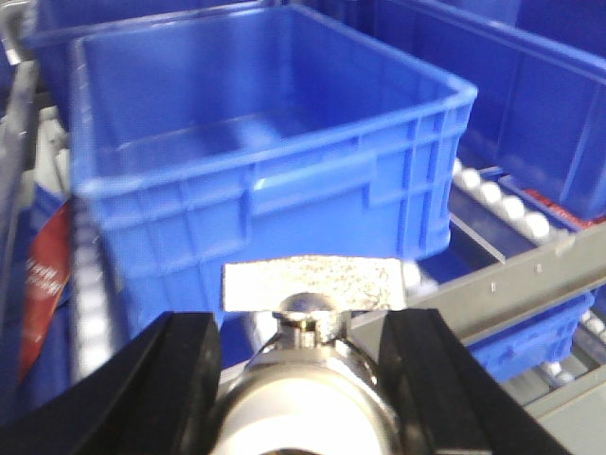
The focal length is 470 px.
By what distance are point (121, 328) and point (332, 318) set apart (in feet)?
1.279

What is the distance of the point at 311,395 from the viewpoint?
3.67 inches

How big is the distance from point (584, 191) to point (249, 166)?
39.7 centimetres

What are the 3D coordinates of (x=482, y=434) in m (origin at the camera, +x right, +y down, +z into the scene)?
(0.029, 0.035, 0.071)

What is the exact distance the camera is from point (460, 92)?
378mm

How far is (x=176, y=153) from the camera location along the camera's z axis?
0.655 metres

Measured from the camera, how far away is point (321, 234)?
0.392 meters

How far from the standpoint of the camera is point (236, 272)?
10.5 cm

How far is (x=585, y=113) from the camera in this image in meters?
0.476

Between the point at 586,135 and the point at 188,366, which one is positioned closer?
the point at 188,366

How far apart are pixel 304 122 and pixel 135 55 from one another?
0.249 m

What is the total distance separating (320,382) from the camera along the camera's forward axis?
0.317 ft

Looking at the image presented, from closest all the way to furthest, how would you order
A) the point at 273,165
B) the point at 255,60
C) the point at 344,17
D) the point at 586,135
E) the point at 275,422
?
the point at 275,422
the point at 273,165
the point at 586,135
the point at 255,60
the point at 344,17

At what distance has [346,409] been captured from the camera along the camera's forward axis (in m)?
0.091

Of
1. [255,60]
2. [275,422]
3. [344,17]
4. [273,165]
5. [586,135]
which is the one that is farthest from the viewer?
[344,17]

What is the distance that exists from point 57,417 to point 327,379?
5.0 centimetres

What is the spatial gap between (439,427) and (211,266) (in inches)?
11.90

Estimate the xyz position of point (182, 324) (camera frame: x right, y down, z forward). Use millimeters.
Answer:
(-25, 27, 106)

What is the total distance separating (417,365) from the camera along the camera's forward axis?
90 mm

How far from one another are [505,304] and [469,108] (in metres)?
0.217

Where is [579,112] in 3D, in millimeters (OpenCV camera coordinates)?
(292, -96, 480)

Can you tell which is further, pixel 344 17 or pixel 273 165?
pixel 344 17

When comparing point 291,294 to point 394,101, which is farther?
point 394,101
